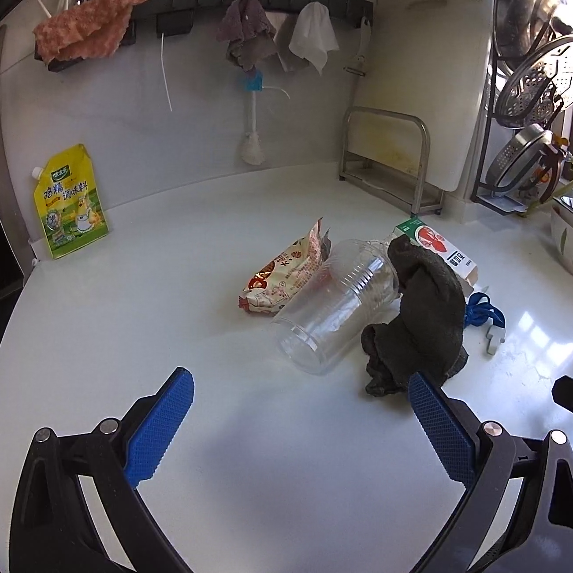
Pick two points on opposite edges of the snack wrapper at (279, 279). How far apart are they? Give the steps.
True size ≈ 9.6 cm
Edge pixels: (249, 311), (321, 236)
Size in pixels = √((321 − 249)² + (311 − 236)²) = 104 px
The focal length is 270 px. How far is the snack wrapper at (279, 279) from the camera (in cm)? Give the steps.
Depth = focal length × true size ÷ size in pixels = 270 × 9.6 ÷ 104 = 24.9 cm
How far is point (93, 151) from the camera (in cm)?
30.6
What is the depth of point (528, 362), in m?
0.19
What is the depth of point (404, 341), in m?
0.20
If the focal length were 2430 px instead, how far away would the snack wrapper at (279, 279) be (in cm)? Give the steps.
Depth = focal length × true size ÷ size in pixels = 2430 × 9.6 ÷ 104 = 224.3 cm
